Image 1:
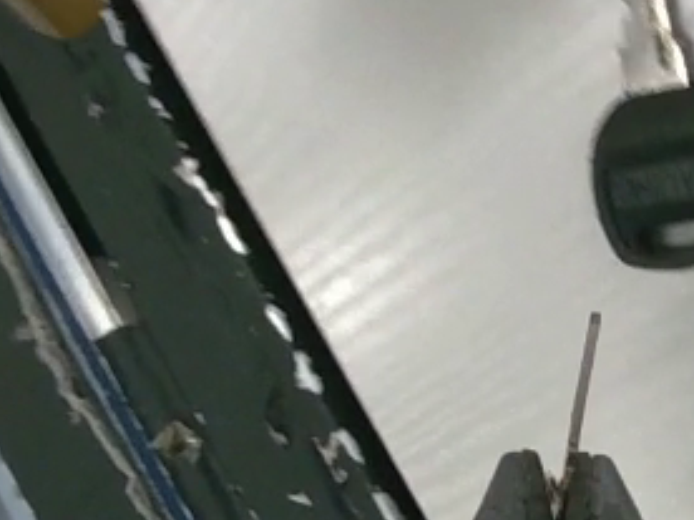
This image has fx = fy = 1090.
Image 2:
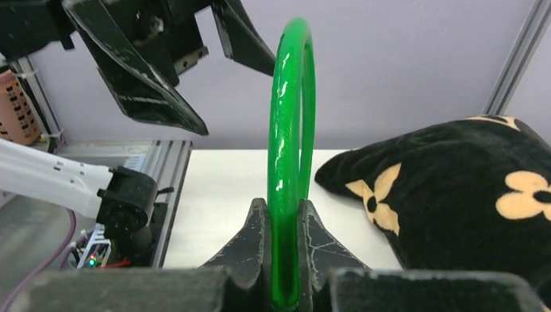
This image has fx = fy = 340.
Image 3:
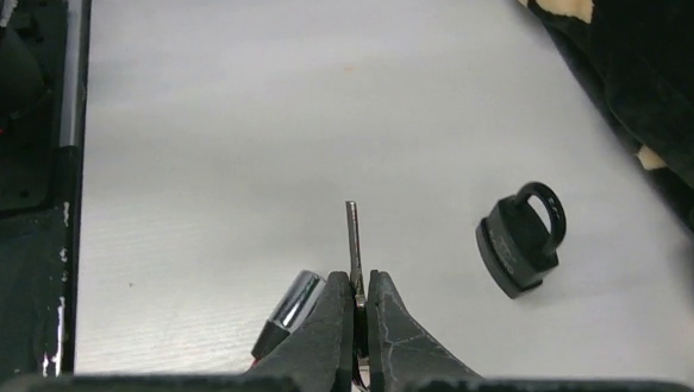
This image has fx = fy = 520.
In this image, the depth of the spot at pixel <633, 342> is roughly 32.5 cm.
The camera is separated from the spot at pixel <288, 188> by 37.3 cm.
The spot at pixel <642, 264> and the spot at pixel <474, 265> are 12.2 cm apart.
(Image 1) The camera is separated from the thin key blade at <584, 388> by 18.5 cm.
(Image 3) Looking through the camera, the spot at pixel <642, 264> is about 35.2 cm away.
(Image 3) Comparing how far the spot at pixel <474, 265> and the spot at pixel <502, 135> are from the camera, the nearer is the spot at pixel <474, 265>.
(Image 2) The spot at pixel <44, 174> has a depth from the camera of 45.8 cm.
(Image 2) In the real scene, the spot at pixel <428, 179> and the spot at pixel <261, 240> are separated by 48.3 cm, point to point.
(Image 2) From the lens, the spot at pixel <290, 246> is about 9.2 cm away.
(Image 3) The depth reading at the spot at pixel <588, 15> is 39.0 cm.
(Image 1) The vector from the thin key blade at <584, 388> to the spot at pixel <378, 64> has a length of 7.0 cm.
